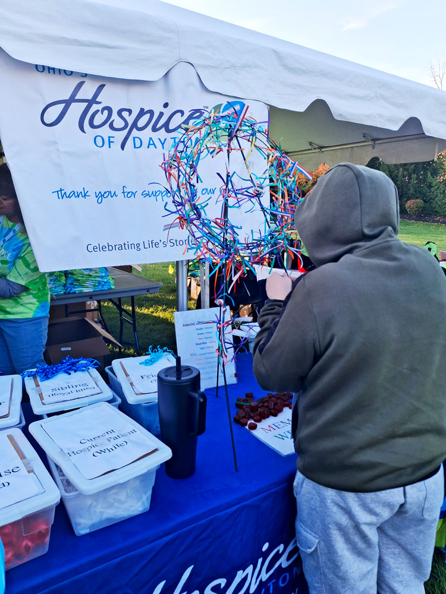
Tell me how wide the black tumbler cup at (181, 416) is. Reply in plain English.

107 mm

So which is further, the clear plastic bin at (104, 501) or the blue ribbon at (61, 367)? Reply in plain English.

My answer is the blue ribbon.

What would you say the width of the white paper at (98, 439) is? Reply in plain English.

I'd say 175 mm.

